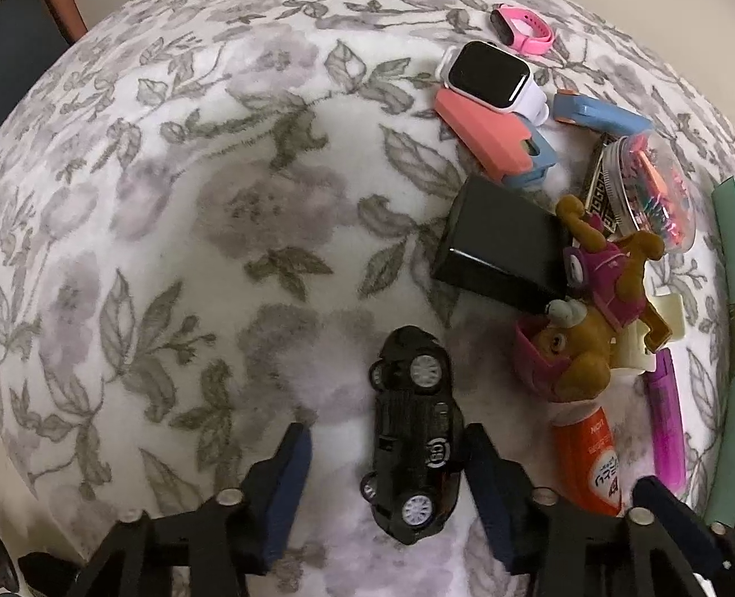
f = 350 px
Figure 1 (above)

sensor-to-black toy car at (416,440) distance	10.1 centimetres
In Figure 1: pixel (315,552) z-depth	11.0 centimetres
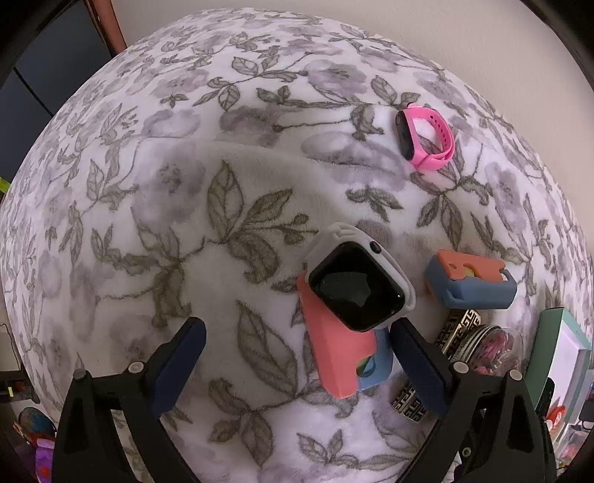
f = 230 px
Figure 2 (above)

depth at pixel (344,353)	10.0 centimetres
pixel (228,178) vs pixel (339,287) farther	pixel (228,178)
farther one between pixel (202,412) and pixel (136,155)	pixel (136,155)
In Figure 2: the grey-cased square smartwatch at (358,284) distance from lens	8.7 centimetres
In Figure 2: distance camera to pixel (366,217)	13.6 centimetres
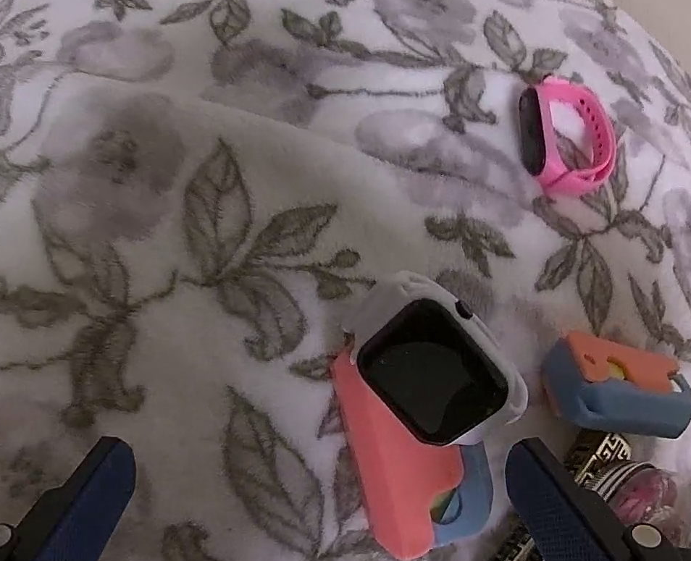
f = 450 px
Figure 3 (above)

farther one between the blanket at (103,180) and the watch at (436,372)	the blanket
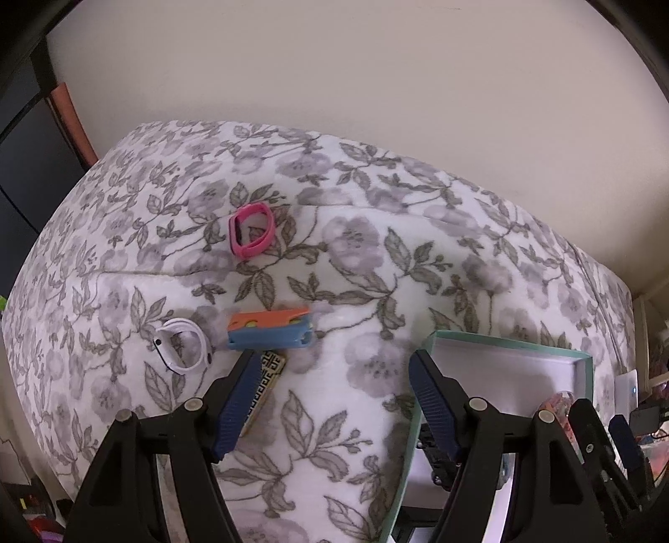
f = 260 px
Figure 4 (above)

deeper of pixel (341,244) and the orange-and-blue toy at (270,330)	pixel (341,244)
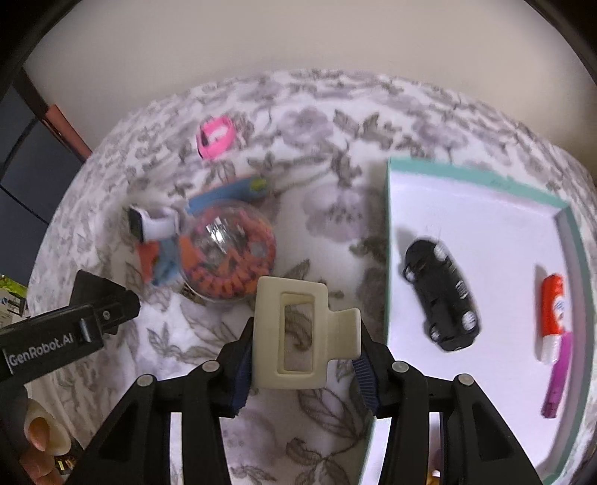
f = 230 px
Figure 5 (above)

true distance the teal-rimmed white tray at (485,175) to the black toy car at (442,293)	11.8 centimetres
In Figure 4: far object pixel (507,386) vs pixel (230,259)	pixel (230,259)
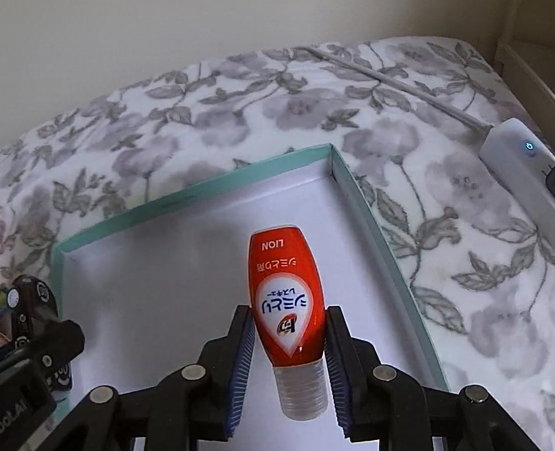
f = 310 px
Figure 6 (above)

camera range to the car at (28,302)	11.7 centimetres
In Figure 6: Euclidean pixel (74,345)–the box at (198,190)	12.9 centimetres
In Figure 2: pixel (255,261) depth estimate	12.9 centimetres
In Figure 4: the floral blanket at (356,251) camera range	26.1 centimetres
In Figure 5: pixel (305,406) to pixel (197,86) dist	61.3 centimetres
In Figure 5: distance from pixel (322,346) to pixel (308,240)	9.4 centimetres
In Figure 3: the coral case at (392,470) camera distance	11.9 centimetres
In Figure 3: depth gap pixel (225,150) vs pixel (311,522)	2.8 centimetres
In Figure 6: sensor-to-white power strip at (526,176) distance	17.8 centimetres
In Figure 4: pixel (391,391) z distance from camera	20.3 centimetres
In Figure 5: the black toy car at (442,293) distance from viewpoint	11.6 centimetres
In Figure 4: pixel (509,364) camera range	20.6 centimetres
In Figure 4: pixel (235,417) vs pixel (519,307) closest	pixel (235,417)
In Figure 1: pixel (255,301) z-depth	14.1 centimetres
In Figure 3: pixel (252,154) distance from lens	15.7 centimetres
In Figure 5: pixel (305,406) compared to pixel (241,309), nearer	pixel (305,406)
